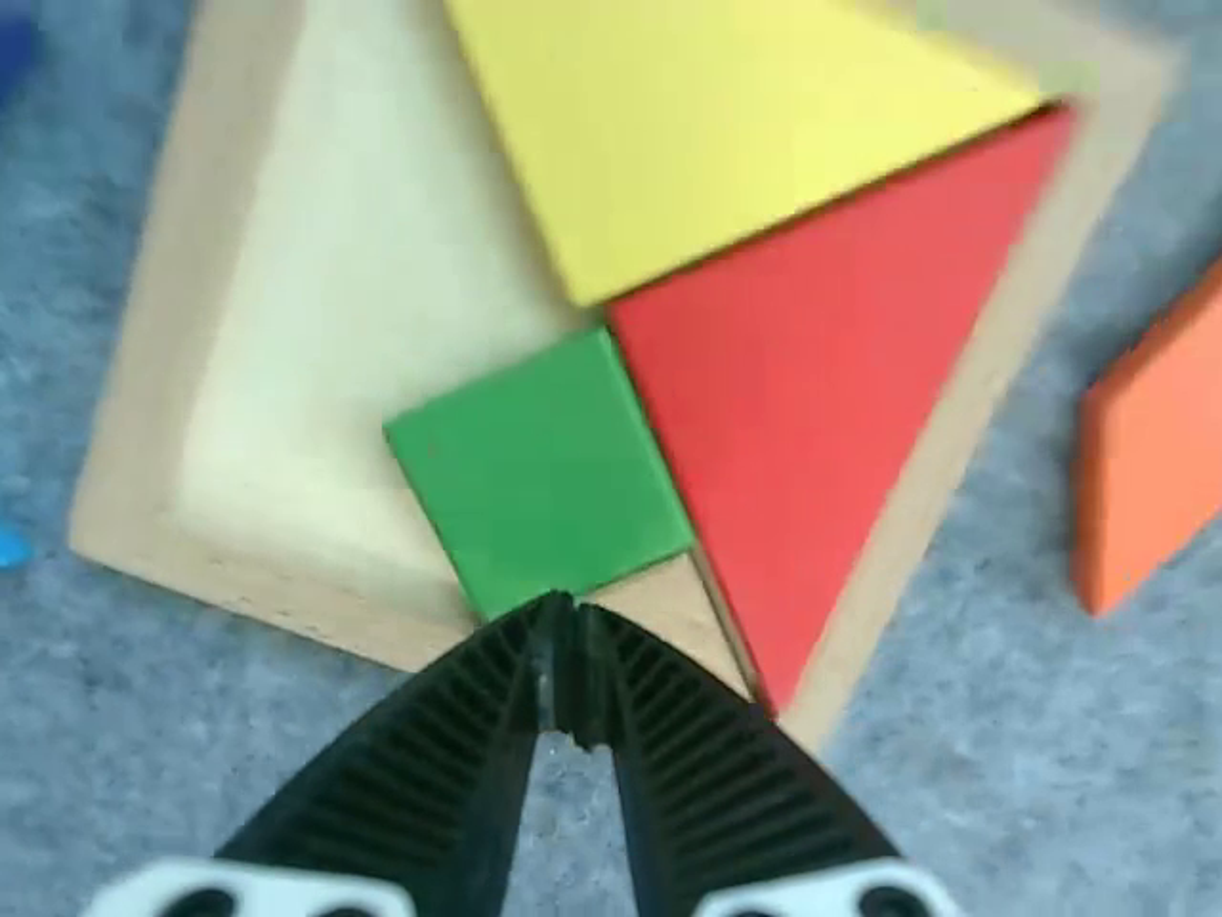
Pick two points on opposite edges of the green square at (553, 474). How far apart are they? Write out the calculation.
Actual size ~ 3.5 cm
Opposite edges: (434, 526), (651, 433)
Size in pixels = sqrt((651 - 434)**2 + (526 - 433)**2) = 236 px
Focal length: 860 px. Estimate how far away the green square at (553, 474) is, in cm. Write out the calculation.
Distance from the camera = focal length * actual size / size in pixels = 860 * 3.5 / 236 = 12.8 cm
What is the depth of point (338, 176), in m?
0.12
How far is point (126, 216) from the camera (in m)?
0.12
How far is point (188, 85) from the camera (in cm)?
11.6
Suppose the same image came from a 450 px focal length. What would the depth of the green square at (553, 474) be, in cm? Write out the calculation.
Distance from the camera = focal length * actual size / size in pixels = 450 * 3.5 / 236 = 6.7 cm
